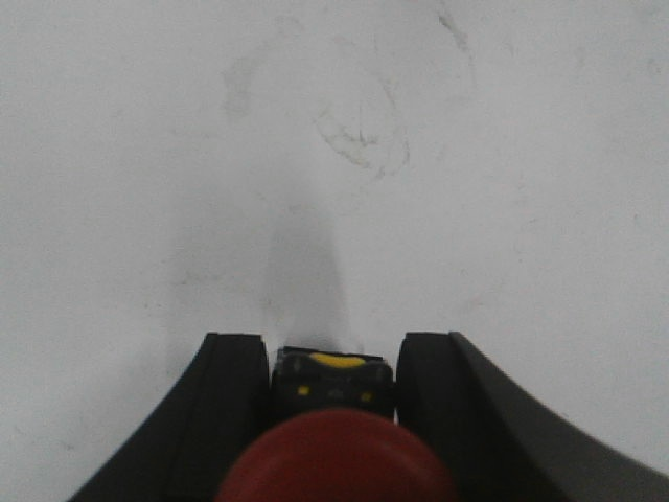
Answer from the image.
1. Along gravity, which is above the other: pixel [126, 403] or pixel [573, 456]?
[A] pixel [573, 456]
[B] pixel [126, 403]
A
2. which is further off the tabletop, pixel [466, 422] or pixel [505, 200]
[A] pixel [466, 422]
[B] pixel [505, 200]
A
